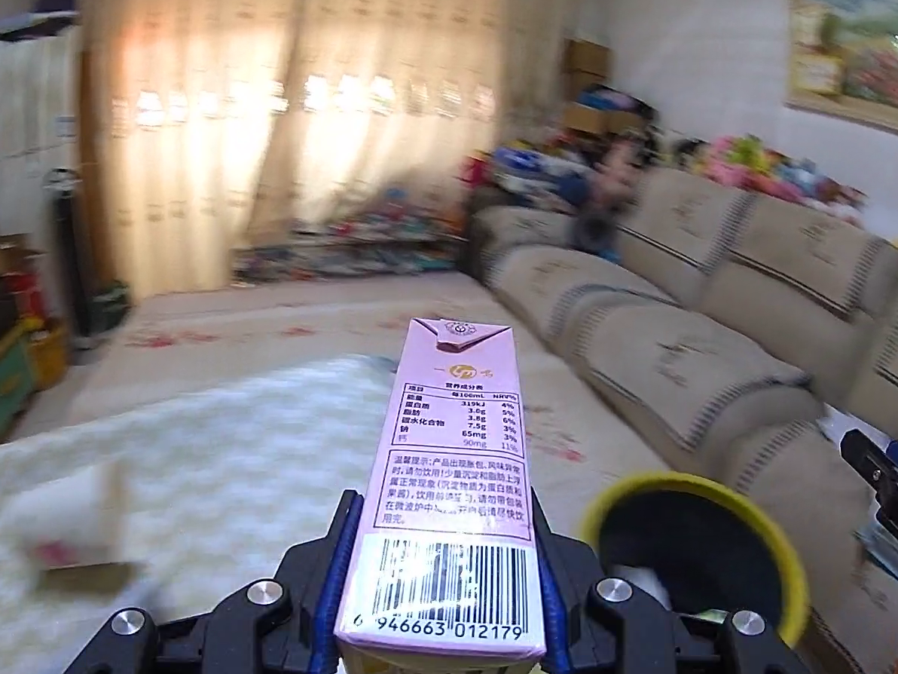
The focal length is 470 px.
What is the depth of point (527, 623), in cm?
7.3
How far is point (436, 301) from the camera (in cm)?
212.3
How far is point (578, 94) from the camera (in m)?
2.371
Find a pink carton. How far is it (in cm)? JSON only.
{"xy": [441, 618], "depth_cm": 7.4}
